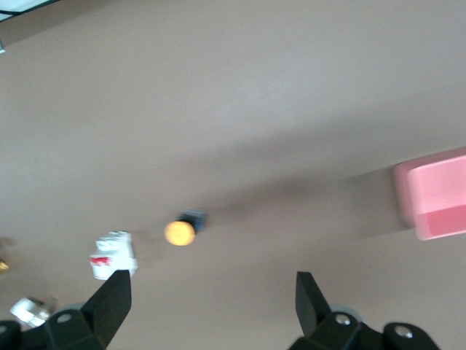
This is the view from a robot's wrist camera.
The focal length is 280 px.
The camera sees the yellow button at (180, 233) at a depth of 17.1 inches.
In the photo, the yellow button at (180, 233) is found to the left of the gripper.
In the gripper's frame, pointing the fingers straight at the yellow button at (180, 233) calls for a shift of 2.8 inches left and 2.4 inches down.
